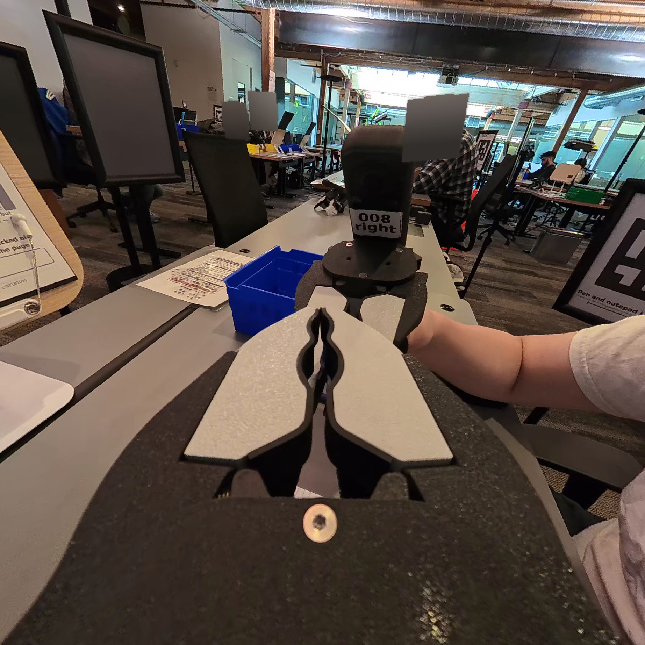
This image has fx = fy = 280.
Seen from the camera, pixel (395, 375) lies at a depth of 3.4 in.
Pixel (632, 9) lies at roughly 144.8 in from the camera.
Taking depth into account, pixel (395, 375) and pixel (392, 469) are 1.2 in apart.
The direct distance between pixel (16, 268) and pixel (67, 145) works out to 125.6 in.
